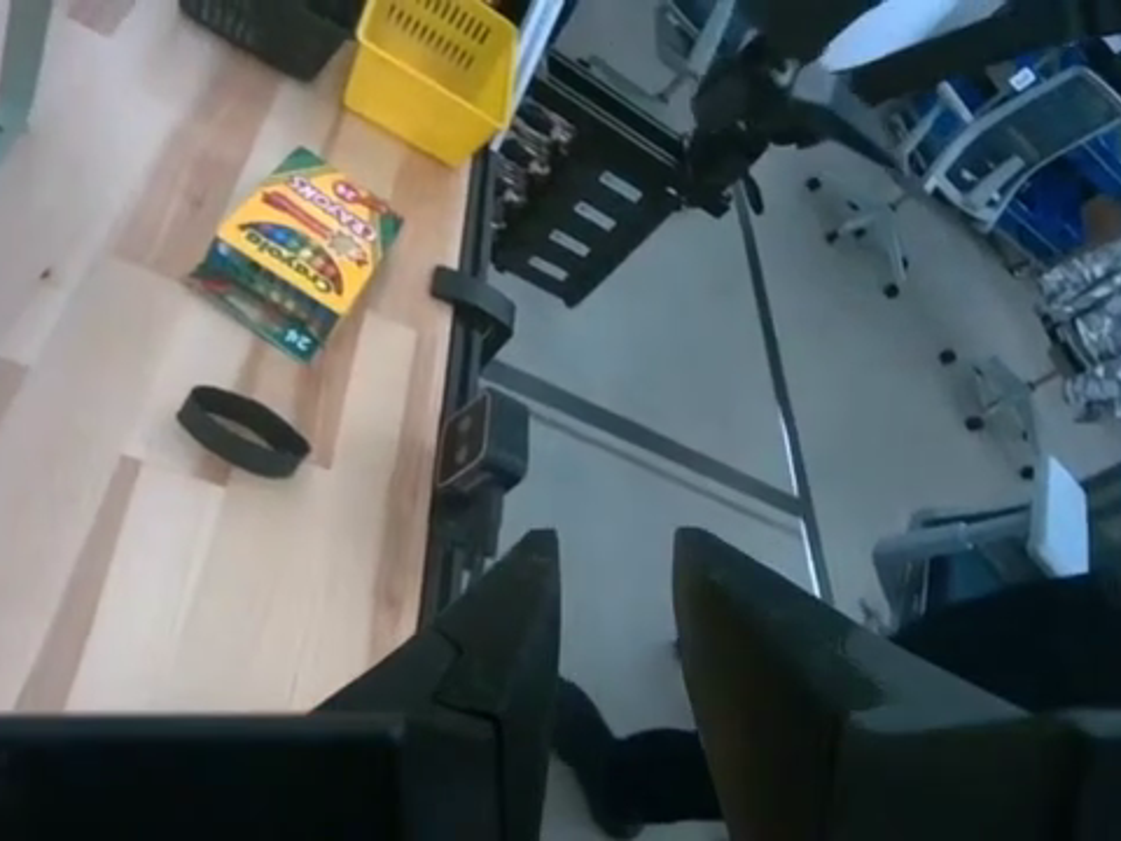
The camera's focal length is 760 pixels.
Please compute the straight-line distance between the yellow bin at 437,45 and the box at 302,244.
A: 101 centimeters B: 30 centimeters C: 45 centimeters D: 67 centimeters
=> B
Jaw opening for the box?
A: 5 centimeters B: 3 centimeters C: 7 centimeters D: 11 centimeters
=> C
